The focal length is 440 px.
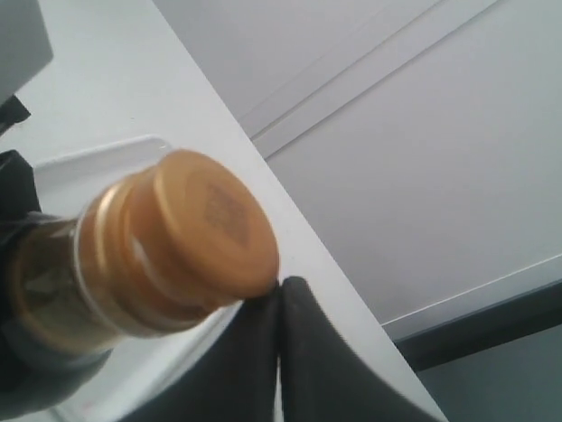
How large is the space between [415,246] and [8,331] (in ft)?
3.600

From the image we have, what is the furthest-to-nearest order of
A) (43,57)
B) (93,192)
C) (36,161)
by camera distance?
(93,192) → (36,161) → (43,57)

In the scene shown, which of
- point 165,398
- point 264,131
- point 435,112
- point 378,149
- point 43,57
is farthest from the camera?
point 264,131

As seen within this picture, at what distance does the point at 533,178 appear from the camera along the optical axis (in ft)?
3.287

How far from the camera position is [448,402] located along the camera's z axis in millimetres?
1150

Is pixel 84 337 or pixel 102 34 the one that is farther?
pixel 102 34

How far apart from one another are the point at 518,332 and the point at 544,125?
1.557 ft

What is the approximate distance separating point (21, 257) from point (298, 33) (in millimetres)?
1024

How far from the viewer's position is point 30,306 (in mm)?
129

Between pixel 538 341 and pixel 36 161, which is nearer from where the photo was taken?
pixel 36 161

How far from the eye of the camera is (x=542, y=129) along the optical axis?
3.160ft

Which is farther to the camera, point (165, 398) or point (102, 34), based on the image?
point (102, 34)

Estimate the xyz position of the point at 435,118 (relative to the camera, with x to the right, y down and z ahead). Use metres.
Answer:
(0.357, -0.212, 1.023)

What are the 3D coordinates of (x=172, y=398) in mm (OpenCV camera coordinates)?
(-16, 27, 66)

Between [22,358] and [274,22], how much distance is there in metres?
1.054

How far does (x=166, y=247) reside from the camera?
0.098 meters

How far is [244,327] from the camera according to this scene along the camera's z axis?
0.090m

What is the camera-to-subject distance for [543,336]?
40.15 inches

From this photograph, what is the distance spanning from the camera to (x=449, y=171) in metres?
1.053

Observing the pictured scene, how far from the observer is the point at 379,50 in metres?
1.010

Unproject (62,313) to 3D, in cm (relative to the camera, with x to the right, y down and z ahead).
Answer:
(-6.0, 2.8, 12.5)

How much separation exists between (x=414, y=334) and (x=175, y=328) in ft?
3.994

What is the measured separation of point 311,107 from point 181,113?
583 millimetres
